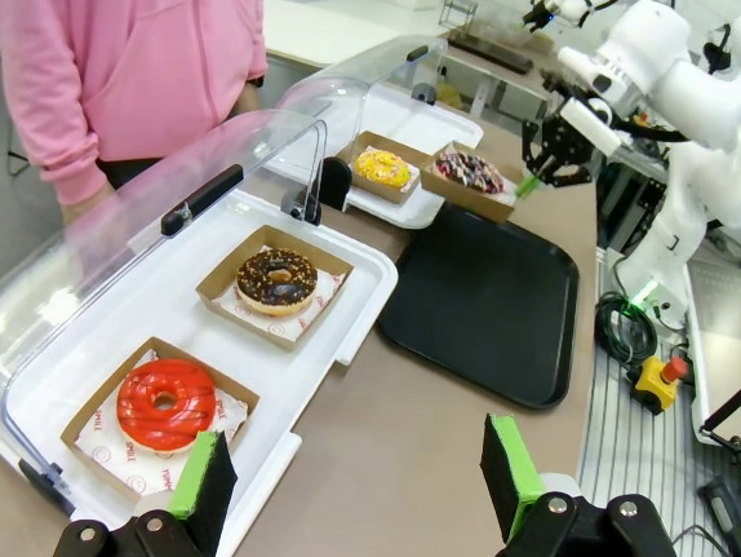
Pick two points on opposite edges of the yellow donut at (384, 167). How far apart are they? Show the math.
Real span ~ 9.1 cm
Edge pixels: (357, 158), (410, 176)
Span in the image = sqrt((410 - 357)**2 + (176 - 158)**2) = 56 px
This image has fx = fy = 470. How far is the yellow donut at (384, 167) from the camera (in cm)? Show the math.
Distance = focal length * real span / span in the image = 470 * 9.1 / 56 = 76.4 cm
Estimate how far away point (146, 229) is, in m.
0.31
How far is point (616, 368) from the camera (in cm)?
76.2
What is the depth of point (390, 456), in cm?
44.3
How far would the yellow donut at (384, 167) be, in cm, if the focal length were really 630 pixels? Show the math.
Distance = focal length * real span / span in the image = 630 * 9.1 / 56 = 102.4 cm
